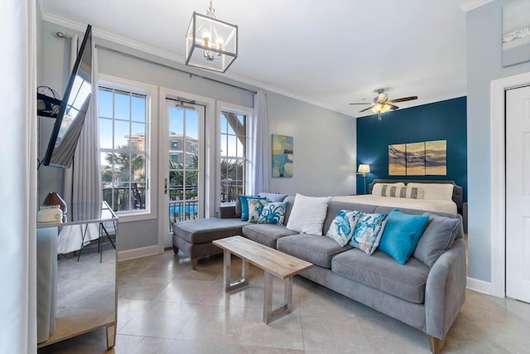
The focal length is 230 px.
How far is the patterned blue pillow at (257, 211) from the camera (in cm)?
348.2
